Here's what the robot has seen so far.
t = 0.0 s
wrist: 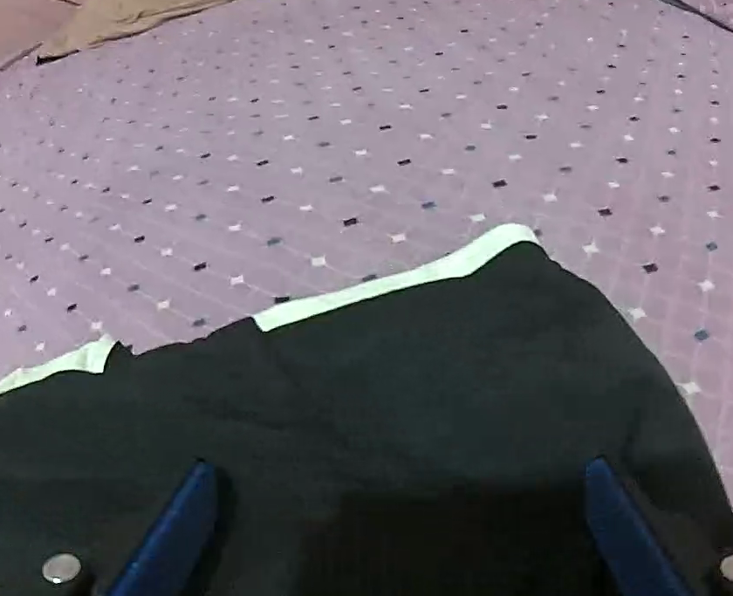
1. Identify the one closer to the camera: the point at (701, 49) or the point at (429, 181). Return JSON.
{"value": "point at (429, 181)"}
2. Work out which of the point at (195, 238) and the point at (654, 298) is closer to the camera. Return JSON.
{"value": "point at (654, 298)"}
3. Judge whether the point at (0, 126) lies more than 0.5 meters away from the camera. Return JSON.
{"value": true}
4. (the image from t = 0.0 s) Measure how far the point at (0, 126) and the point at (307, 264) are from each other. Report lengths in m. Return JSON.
{"value_m": 0.709}
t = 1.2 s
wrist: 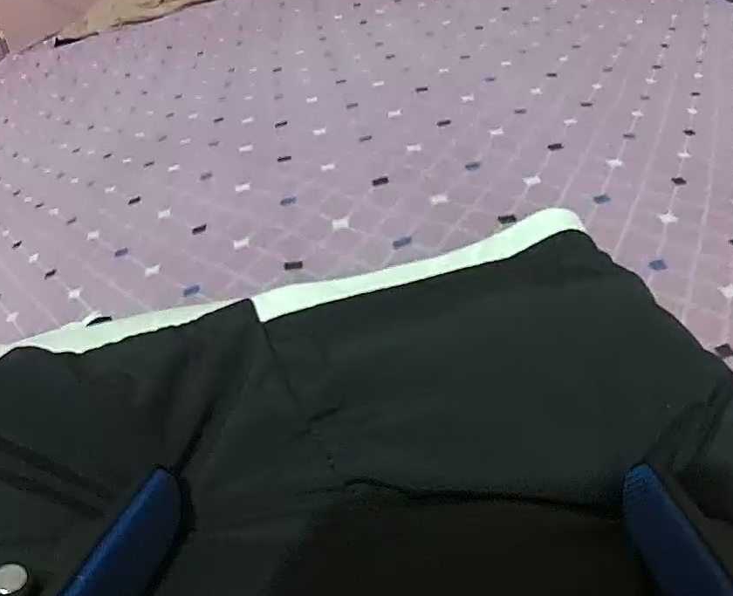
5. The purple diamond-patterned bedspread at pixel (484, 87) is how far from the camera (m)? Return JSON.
{"value_m": 0.355}
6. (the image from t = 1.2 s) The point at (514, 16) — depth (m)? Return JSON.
{"value_m": 0.491}
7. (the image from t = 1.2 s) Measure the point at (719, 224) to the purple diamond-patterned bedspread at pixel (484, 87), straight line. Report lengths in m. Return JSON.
{"value_m": 0.199}
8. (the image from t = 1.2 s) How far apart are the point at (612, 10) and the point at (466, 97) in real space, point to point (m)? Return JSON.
{"value_m": 0.307}
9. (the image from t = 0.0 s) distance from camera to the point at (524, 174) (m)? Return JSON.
{"value_m": 0.347}
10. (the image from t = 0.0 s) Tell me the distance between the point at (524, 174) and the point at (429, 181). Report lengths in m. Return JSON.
{"value_m": 0.065}
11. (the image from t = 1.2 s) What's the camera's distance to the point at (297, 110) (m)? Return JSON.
{"value_m": 0.374}
